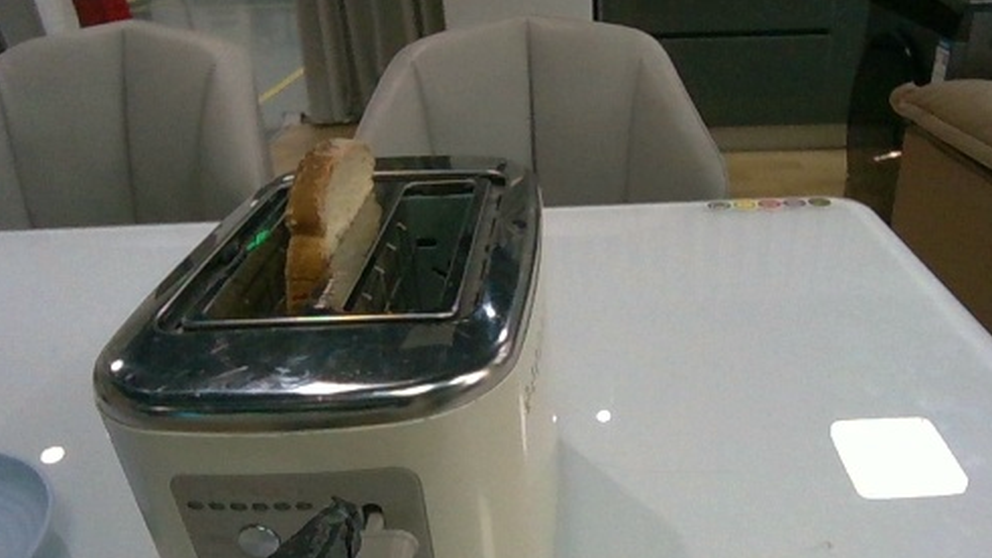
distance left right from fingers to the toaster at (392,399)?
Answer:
7 cm left
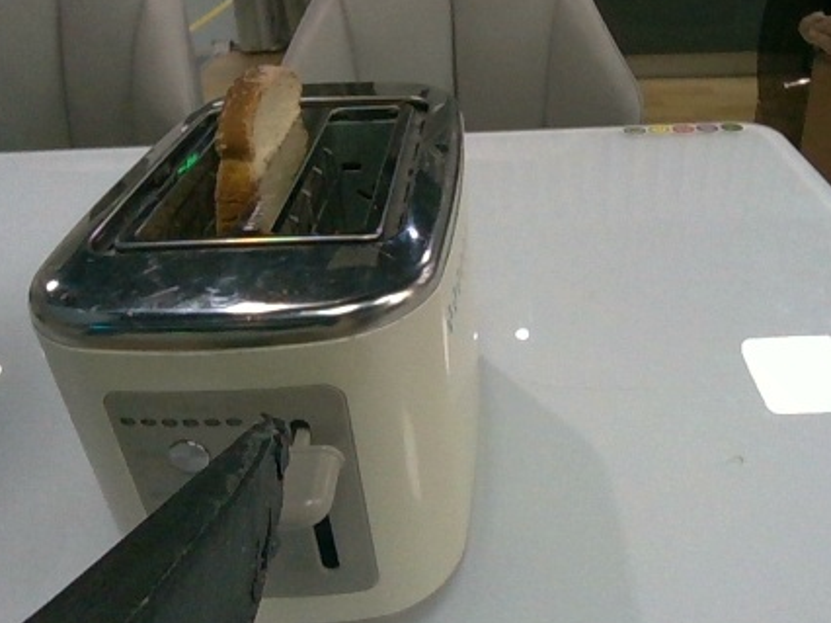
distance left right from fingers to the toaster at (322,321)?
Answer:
7 cm left
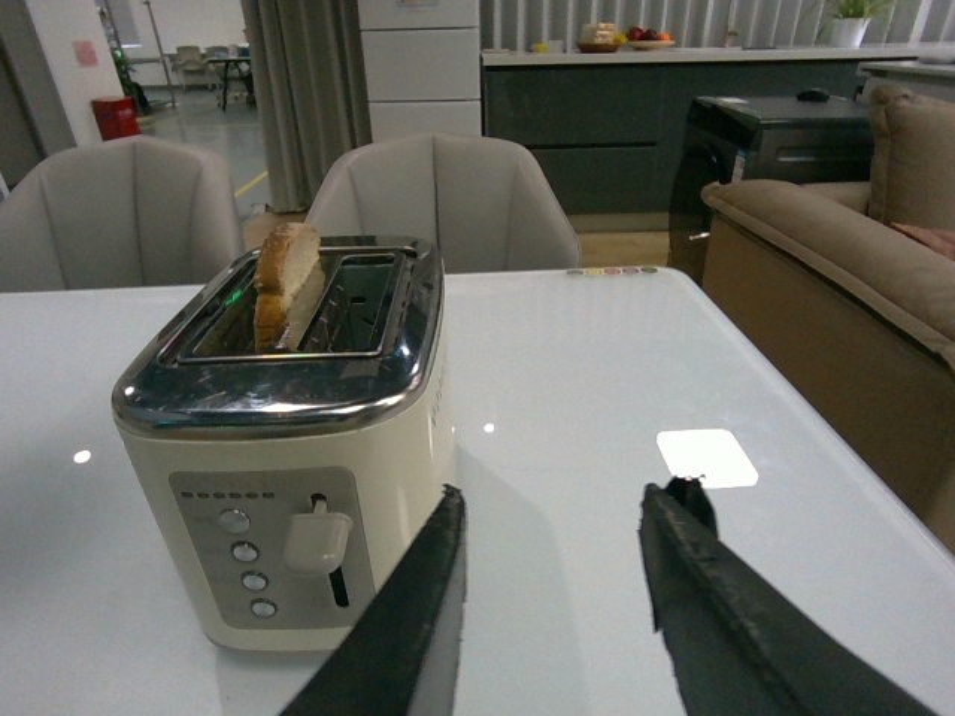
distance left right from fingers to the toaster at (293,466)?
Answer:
9 cm left
